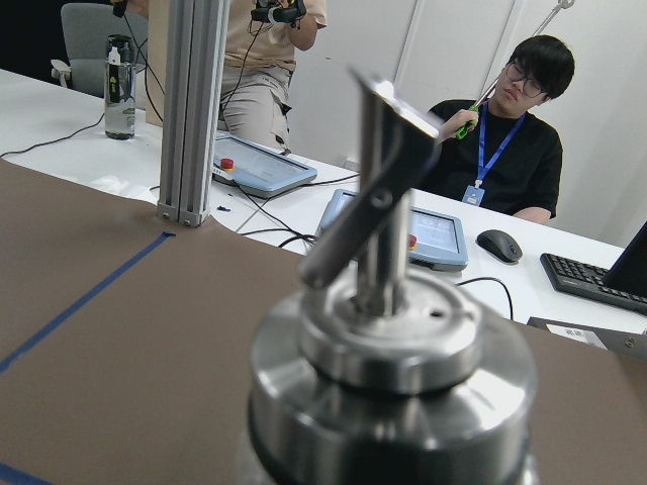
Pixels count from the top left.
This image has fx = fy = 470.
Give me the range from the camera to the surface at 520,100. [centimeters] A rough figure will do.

149 centimeters

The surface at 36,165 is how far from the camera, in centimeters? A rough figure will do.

95 centimeters

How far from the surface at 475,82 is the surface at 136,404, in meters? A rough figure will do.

2.27 meters

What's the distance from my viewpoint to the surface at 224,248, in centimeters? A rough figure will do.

63 centimeters

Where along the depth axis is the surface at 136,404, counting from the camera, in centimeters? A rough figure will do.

39 centimeters

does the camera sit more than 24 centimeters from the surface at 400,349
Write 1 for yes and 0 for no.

0

